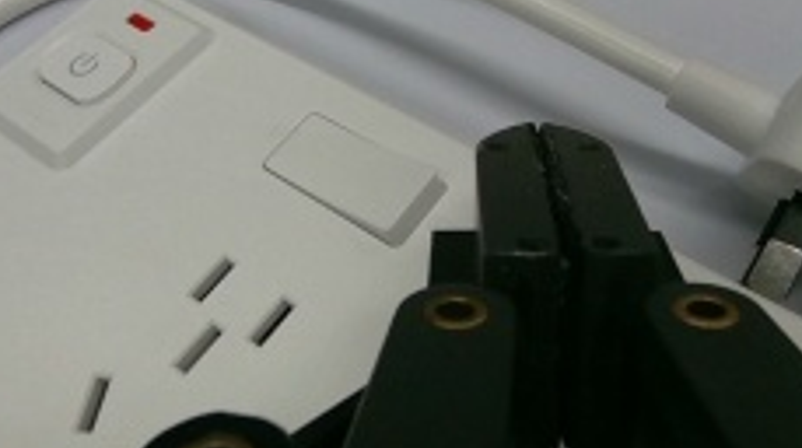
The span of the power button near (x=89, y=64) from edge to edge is 1.2 centimeters.
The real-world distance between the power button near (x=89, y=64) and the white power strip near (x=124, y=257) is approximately 4.3 centimeters.
